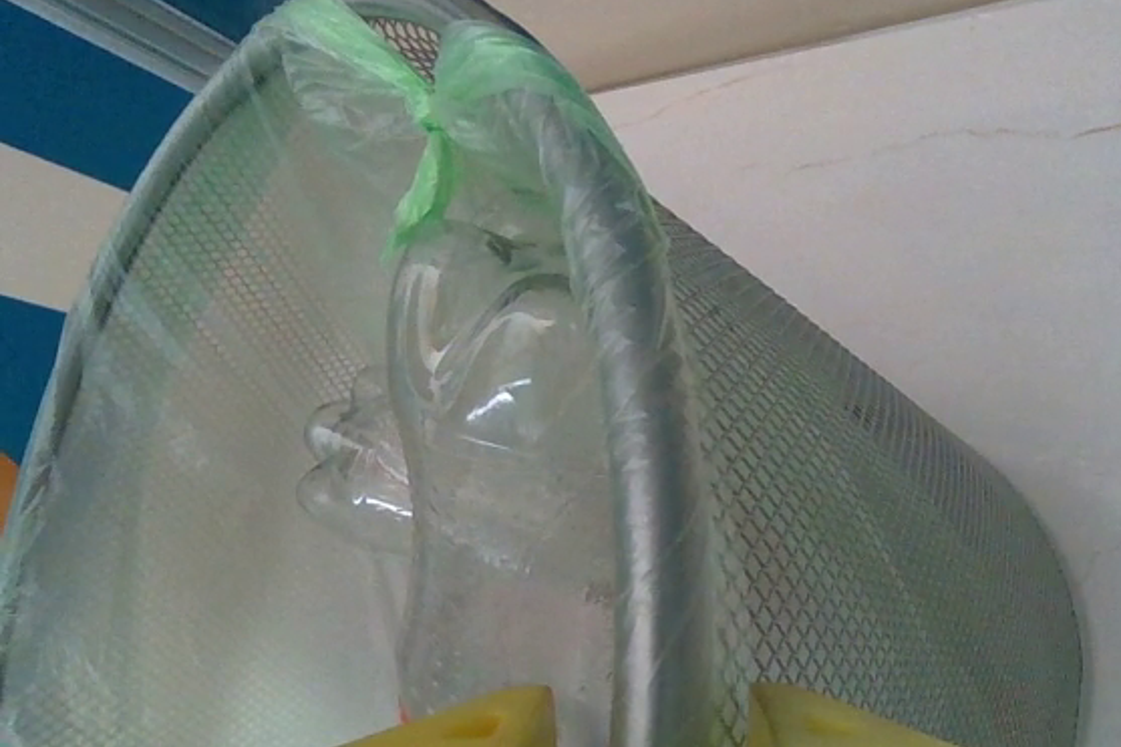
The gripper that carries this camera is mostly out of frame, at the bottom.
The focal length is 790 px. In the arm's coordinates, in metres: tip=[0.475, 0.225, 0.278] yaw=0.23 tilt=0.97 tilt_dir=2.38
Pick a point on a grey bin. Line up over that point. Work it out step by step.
Grey bin: at (194, 633)
Going straight down, the gripper lands at: (1090, 696)
Error right in the picture ≈ -0.211 m
Error up in the picture ≈ 0.019 m
Picture right, in the arm's axes = (cos(yaw), sin(yaw)) = (cos(0.23), sin(0.23)) = (0.974, 0.228)
Picture up, in the arm's axes = (-sin(yaw), cos(yaw)) = (-0.228, 0.974)
Move = error right × picture right + error up × picture up = -0.211 × (0.974, 0.228) + 0.019 × (-0.228, 0.974) = (-0.210, -0.030) m
New position = tip + move = (0.475, 0.225) + (-0.210, -0.030) = (0.265, 0.195) m
Length of the move = √((-0.210)² + (-0.030)²) = 0.212 m
Already lined up (within 0.02 m)? 0.212 ≥ 0.02, so no
